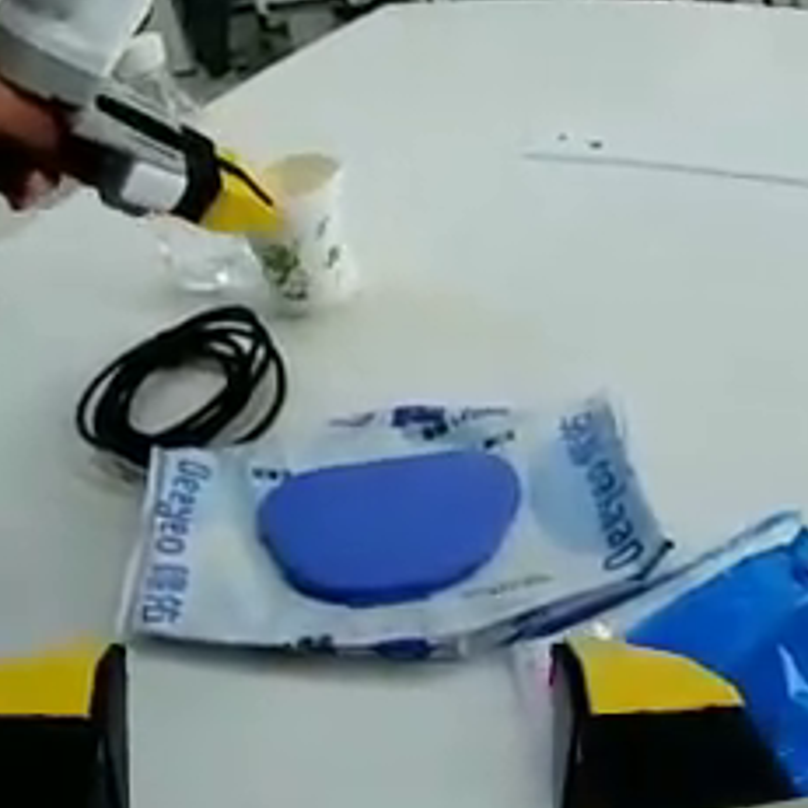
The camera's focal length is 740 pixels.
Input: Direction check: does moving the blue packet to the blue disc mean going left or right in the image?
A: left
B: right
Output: A: left
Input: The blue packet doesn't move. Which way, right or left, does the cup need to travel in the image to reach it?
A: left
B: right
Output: B: right
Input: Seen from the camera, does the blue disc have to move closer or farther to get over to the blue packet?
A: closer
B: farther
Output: A: closer
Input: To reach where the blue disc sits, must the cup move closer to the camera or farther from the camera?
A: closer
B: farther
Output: A: closer
